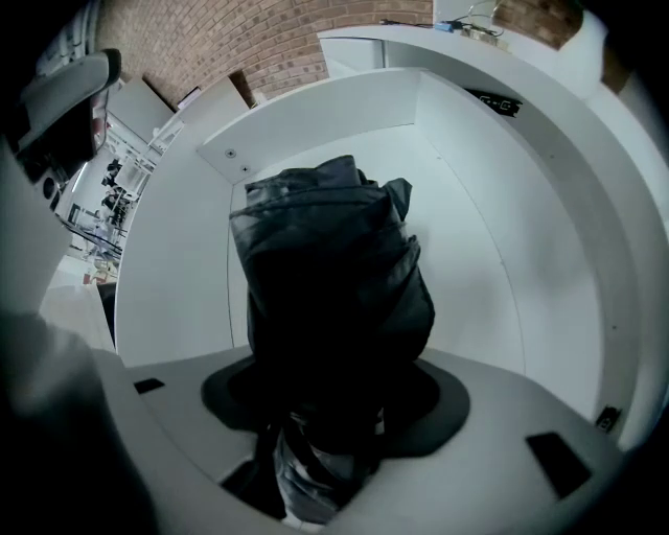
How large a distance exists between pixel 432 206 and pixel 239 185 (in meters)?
0.250

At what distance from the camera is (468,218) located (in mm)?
123

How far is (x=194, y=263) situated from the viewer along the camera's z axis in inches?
4.98

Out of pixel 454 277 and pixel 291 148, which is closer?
pixel 454 277

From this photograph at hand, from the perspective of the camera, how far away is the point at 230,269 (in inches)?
6.50

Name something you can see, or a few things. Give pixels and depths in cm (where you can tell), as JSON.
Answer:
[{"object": "open white drawer", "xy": [471, 219], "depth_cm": 12.2}, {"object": "folded black umbrella", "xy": [328, 304]}]

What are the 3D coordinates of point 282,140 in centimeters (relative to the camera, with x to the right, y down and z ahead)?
(-6.8, -15.9, 16.3)

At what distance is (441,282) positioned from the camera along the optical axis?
4.61 inches

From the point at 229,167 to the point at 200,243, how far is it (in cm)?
11.7

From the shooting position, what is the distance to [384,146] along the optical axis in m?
0.163

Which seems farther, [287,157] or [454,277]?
[287,157]

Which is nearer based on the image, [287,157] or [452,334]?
[452,334]

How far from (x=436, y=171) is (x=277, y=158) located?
7.89 inches

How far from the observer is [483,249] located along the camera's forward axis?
0.372 ft

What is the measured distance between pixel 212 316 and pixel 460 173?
30.0cm

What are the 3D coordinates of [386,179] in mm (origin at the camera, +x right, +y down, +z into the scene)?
(52, -92, 151)

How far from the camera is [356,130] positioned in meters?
0.171

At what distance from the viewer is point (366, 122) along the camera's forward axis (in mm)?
162
